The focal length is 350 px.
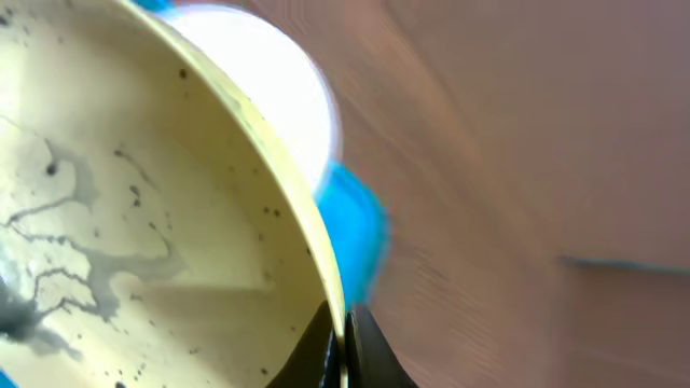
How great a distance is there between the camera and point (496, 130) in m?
0.559

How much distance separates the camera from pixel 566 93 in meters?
0.451

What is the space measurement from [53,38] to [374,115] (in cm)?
35.3

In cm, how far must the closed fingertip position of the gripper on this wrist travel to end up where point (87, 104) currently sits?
9.8

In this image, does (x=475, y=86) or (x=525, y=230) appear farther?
(x=525, y=230)

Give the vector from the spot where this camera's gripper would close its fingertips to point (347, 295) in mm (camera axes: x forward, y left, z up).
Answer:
(280, -6, -76)

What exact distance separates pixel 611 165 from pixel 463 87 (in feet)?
0.818

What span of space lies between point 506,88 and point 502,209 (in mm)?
226

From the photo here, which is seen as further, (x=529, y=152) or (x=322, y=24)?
(x=529, y=152)

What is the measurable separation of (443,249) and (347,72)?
0.277 meters

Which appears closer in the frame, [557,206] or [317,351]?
[317,351]

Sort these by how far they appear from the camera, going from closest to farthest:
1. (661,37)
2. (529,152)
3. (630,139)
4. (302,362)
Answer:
(302,362), (661,37), (630,139), (529,152)

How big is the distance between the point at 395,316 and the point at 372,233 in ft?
0.364

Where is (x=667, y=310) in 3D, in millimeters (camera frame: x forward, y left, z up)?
(609, -572, -207)

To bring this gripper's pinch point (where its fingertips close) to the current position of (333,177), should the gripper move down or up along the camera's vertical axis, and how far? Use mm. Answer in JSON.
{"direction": "up", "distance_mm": 51}

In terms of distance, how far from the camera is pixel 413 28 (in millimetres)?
471

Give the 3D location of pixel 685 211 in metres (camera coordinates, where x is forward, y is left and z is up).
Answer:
(0.521, -0.515, -0.029)

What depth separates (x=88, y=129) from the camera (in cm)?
10.7

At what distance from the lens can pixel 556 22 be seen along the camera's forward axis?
1.265 ft

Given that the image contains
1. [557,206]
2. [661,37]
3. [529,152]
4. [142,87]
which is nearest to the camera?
[142,87]

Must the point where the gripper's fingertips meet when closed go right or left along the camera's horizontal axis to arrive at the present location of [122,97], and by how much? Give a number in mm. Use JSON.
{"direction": "left", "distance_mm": 63}

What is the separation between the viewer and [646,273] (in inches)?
25.83

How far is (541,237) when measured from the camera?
28.18 inches

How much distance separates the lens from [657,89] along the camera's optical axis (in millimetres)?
399

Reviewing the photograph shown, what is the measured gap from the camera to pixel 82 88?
0.103m

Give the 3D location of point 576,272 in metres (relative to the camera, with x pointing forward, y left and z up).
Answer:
(0.751, -0.508, -0.172)

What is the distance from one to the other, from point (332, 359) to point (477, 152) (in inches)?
22.13
